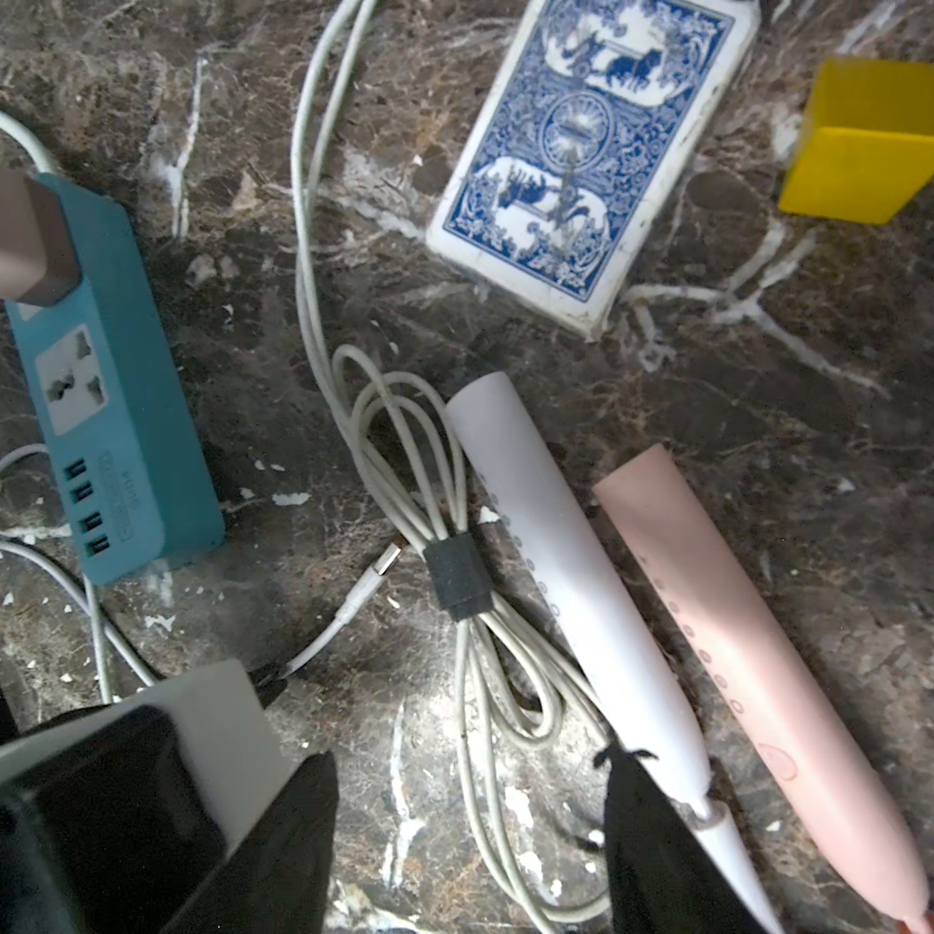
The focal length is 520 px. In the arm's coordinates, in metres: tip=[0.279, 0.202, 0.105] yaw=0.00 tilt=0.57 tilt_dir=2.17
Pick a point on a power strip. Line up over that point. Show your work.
Power strip: at (112, 421)
Spot straight below the gripper: (558, 633)
Error right in the image ≈ -0.174 m
Error up in the image ≈ 0.071 m
Image right, in the arm's axes = (cos(yaw), sin(yaw)) = (cos(0.00), sin(0.00)) = (1.000, 0.000)
Image up, in the arm's axes = (-sin(yaw), cos(yaw)) = (0.000, 1.000)
Move = error right × image right + error up × image up = -0.174 × (1.000, 0.000) + 0.071 × (0.000, 1.000) = (-0.174, 0.071) m
Goal = tip + move = (0.279, 0.202) + (-0.174, 0.071) = (0.105, 0.273) m
Distance to move = √((-0.174)² + 0.071²) = 0.188 m
Lined up already (within 0.02 m)? 0.188 ≥ 0.02, so no
